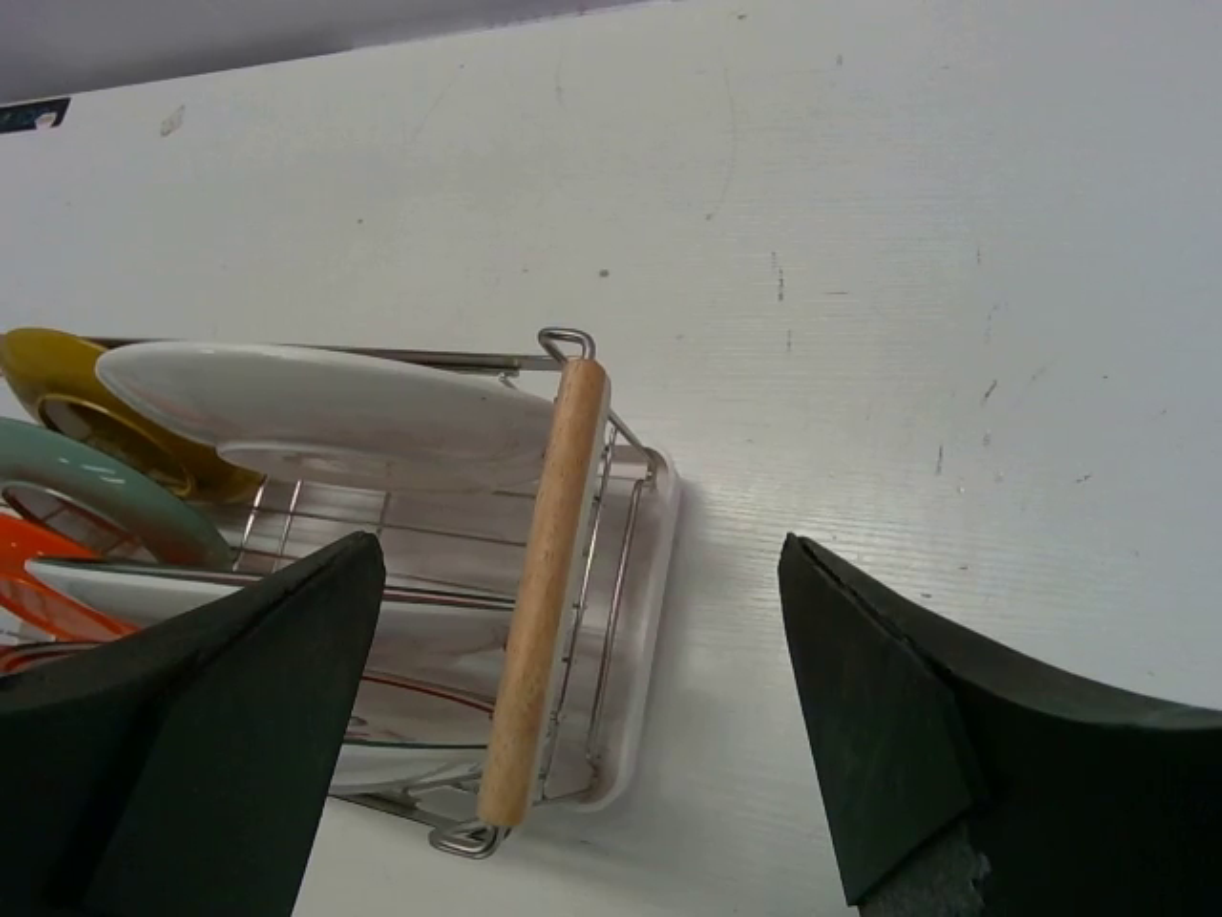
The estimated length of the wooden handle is 14.3 centimetres.
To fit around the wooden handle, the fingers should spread 1.5 centimetres.
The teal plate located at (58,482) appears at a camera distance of 36.2 centimetres.
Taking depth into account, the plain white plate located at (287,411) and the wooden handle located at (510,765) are 13.1 centimetres apart.
